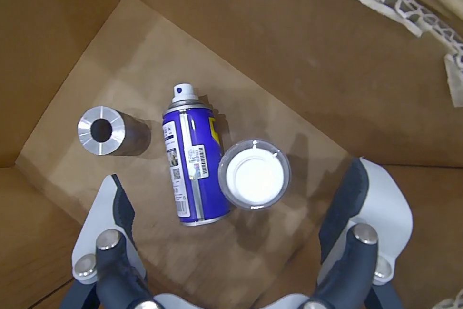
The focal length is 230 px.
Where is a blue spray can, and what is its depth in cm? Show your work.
Location: (192, 144)
Endpoints: (182, 83), (207, 223)
Size in the image = √((207 − 182)² + (223 − 83)²) = 142 px
Real size ≈ 11.0 cm
Depth = focal length × real size / size in the image = 230 × 11.0 / 142 = 17.8 cm
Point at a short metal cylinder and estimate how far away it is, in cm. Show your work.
Location: (106, 131)
Endpoints: (114, 109), (114, 154)
Size in the image = 154 − 109 = 45 px
Real size ≈ 3.4 cm
Depth = focal length × real size / size in the image = 230 × 3.4 / 45 = 17.4 cm
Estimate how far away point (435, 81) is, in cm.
8.4
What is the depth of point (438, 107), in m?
0.09
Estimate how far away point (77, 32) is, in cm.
20.9
